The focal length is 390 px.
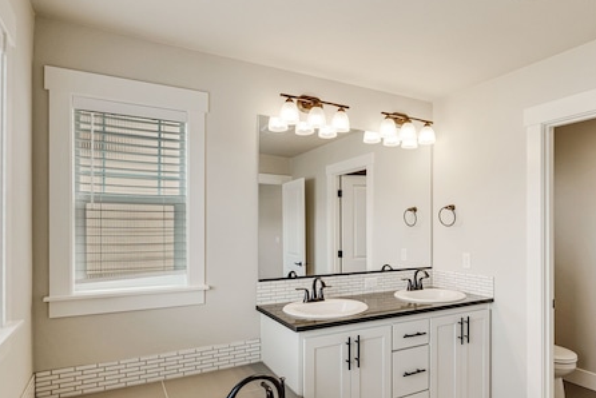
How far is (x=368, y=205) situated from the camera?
9.33ft

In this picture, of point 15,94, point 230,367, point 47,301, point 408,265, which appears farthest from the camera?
point 408,265

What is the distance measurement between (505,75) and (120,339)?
2855mm

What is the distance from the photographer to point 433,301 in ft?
8.15

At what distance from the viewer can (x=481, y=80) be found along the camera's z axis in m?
2.75

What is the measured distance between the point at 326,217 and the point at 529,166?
1323mm

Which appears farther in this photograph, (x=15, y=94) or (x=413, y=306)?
(x=413, y=306)

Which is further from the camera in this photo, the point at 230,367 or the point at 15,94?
the point at 230,367

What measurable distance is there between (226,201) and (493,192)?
179cm

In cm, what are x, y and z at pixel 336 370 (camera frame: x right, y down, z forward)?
(20, 91, 201)

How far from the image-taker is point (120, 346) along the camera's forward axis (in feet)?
6.69

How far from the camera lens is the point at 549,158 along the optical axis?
2362 mm

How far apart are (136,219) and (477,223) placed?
2.23 metres

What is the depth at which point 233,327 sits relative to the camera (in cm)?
229

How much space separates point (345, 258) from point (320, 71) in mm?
1267

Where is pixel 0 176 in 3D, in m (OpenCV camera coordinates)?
(-0.98, -0.07, 1.35)

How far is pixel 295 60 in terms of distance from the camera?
8.04 feet

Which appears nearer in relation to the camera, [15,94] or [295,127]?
[15,94]

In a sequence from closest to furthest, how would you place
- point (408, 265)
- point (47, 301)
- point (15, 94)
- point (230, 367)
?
point (15, 94) < point (47, 301) < point (230, 367) < point (408, 265)

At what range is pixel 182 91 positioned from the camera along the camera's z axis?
7.39ft

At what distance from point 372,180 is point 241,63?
120 cm

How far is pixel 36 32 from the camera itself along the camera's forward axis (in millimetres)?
1974

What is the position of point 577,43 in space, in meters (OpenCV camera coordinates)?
(1.57, -0.87, 2.17)
